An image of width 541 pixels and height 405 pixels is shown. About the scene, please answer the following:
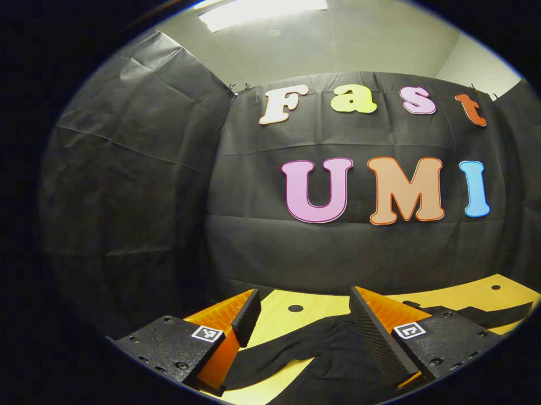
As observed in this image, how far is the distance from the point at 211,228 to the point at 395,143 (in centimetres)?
97.8

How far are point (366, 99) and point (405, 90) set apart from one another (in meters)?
0.279

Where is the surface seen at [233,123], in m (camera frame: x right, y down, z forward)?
(-0.252, -0.557, 1.008)

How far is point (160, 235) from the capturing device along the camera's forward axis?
1.962 feet

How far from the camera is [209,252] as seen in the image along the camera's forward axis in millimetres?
859

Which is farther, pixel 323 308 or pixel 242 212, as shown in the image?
pixel 242 212

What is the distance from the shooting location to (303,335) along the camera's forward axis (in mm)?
346

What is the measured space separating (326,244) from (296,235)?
12.6 centimetres

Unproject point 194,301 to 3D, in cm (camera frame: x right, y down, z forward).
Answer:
(-40.2, 53.7, 69.0)

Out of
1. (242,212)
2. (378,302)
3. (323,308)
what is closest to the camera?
(378,302)

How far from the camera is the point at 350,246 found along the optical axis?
0.597 meters

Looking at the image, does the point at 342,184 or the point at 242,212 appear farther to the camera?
the point at 242,212

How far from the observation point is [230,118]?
1.036 m

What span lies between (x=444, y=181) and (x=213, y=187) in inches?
43.50

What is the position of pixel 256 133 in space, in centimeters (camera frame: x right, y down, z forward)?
(-8.8, -42.6, 90.3)

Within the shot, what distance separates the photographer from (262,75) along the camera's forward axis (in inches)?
41.71

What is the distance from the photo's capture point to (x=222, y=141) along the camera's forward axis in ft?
3.302

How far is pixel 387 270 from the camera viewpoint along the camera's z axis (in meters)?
0.515

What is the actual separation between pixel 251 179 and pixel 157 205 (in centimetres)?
45.2

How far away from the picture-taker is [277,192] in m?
0.770

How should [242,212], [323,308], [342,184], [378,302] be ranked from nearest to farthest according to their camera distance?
[378,302] < [323,308] < [342,184] < [242,212]

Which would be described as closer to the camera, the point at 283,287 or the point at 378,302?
the point at 378,302

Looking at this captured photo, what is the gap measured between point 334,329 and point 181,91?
124.0 centimetres
